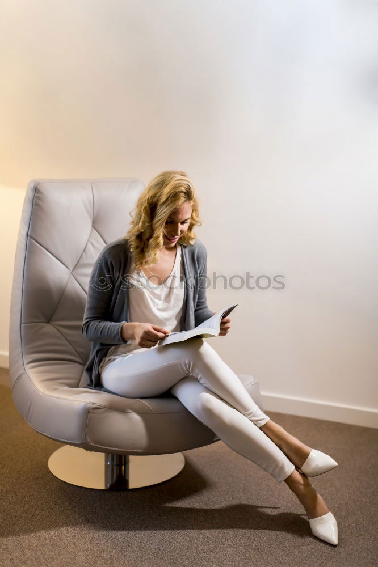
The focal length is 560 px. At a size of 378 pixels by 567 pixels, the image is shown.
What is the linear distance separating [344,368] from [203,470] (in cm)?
85

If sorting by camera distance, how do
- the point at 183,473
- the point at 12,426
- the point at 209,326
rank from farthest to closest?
the point at 12,426
the point at 183,473
the point at 209,326

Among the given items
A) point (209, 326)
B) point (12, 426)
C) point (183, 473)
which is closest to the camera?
point (209, 326)

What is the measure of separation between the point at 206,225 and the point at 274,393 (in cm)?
83

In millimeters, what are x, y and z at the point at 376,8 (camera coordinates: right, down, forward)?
(717, -1051, 2133)

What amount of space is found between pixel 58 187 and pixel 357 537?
1423 millimetres

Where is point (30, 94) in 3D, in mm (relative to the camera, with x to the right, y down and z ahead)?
(-760, -907, 2682)

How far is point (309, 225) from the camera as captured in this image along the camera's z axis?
2379mm

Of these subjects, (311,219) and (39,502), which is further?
(311,219)

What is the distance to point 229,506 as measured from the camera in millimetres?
1672

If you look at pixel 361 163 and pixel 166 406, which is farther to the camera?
pixel 361 163

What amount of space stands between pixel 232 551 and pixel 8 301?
201 cm

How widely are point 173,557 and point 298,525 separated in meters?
0.38

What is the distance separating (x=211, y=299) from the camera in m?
2.60

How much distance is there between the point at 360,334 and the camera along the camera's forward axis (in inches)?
93.5

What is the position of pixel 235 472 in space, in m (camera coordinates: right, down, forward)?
(0.16, 0.64, 1.90)

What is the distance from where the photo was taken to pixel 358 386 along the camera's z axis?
7.91 ft

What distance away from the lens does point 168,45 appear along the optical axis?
238cm

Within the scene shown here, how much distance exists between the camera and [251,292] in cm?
252

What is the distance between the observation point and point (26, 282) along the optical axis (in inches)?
72.1

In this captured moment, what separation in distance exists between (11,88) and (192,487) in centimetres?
204

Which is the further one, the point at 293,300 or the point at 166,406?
the point at 293,300

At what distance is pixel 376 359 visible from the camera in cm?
237
